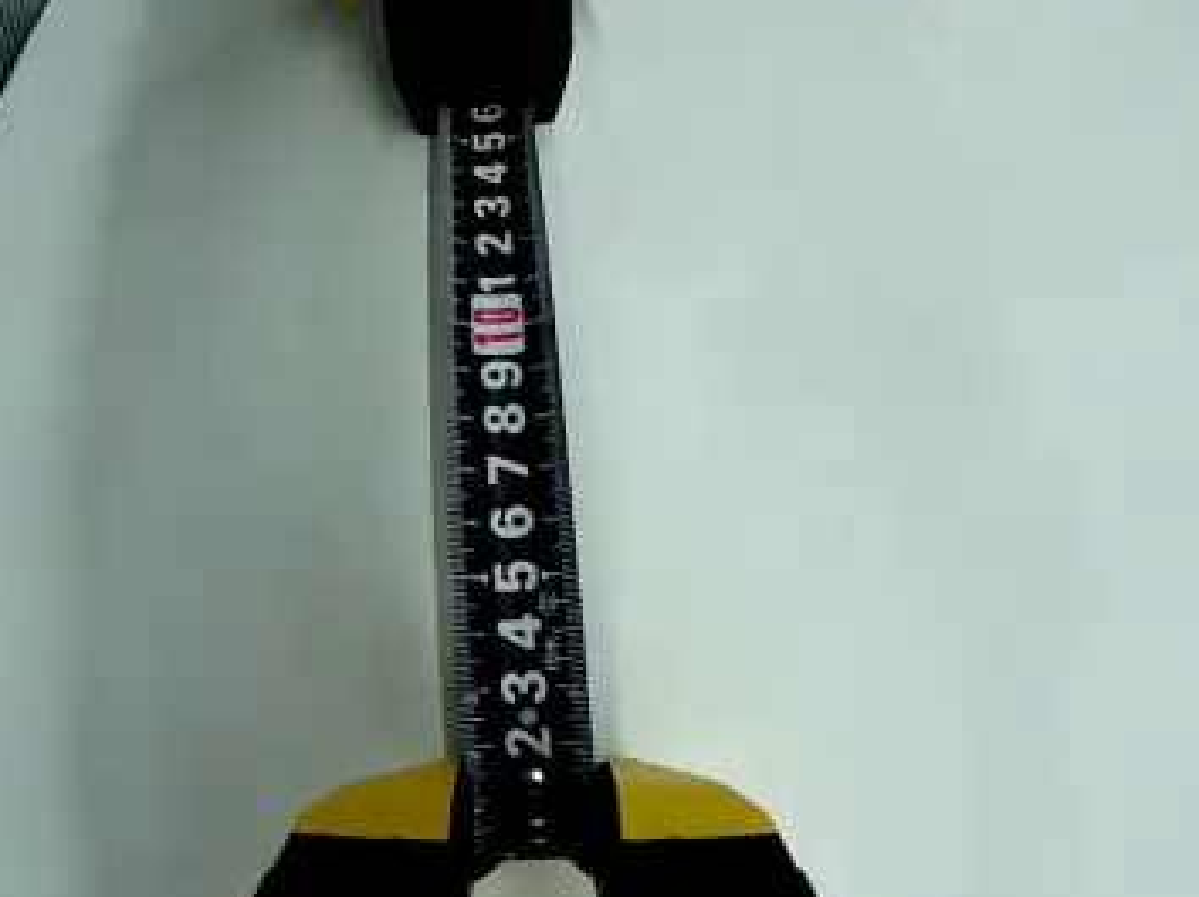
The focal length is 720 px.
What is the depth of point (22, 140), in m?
0.181
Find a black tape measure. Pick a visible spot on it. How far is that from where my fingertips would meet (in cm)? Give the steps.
Where the fingertips would meet: at (562, 759), depth ≈ 12.5 cm
Black tape measure: at (523, 729), depth ≈ 11.6 cm
Ahead = object depth - fingertip depth = 11.6 - 12.5 = -0.9 cm
Right of the fingertips ≈ -0.7 cm
Down from the fingertips ≈ -1.0 cm
Straight-line distance = √(ahead² + right² + down²) = √((-0.9)² + (-0.7)² + (-1.0)²) = 1.5 cm
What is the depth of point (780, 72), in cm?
17.9
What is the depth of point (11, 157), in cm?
17.9
